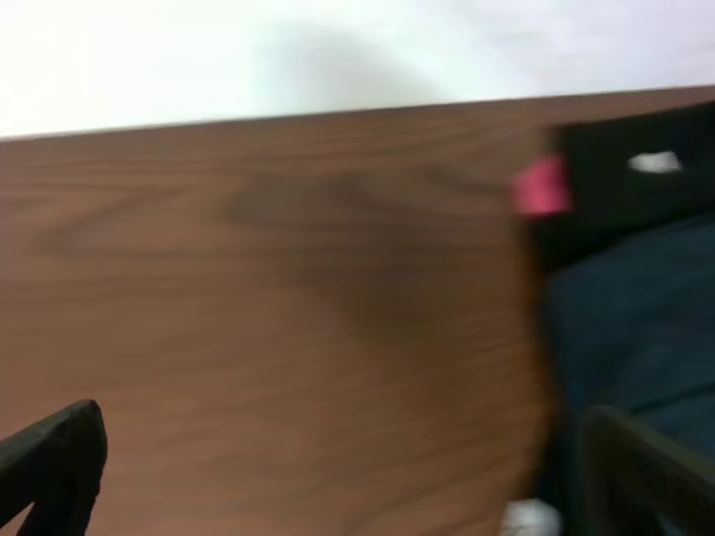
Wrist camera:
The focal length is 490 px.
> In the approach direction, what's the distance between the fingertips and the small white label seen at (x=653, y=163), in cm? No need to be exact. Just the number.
31
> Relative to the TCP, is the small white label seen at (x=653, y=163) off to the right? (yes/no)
yes
